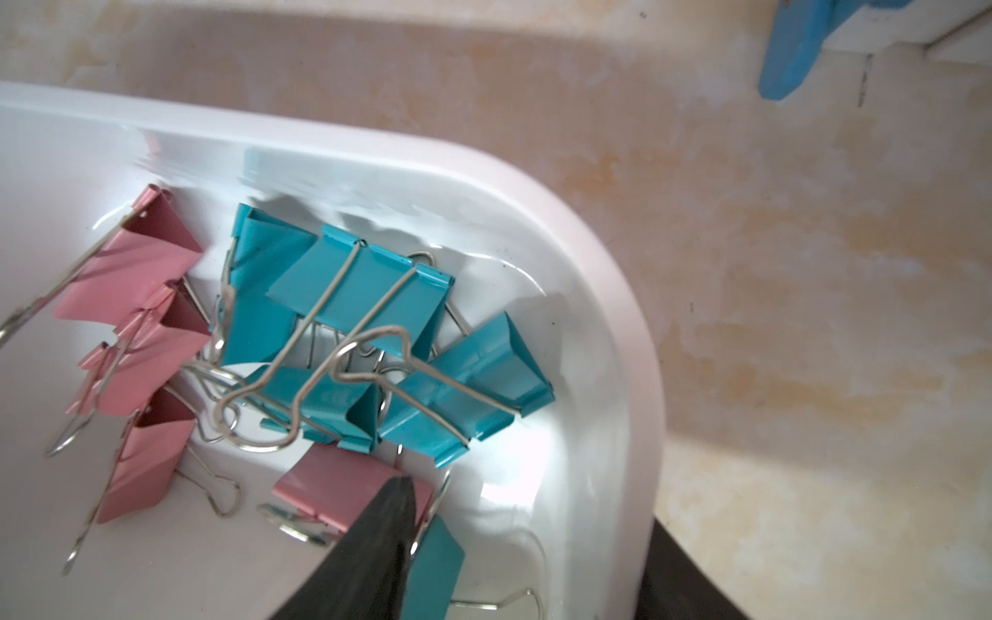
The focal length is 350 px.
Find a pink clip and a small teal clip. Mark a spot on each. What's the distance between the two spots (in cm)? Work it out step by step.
Pink clip: pixel (153, 250), depth ≈ 14.2 cm
Small teal clip: pixel (270, 246), depth ≈ 13.0 cm
Offset across the image ≈ 5.6 cm
Depth offset = 14.2 − 13.0 = 1.2 cm
Distance = √(offset across the image² + depth offset²) = √(5.6² + 1.2²) = 5.7 cm
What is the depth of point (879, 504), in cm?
11.8
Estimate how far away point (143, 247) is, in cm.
14.0
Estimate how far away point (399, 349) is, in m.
0.123
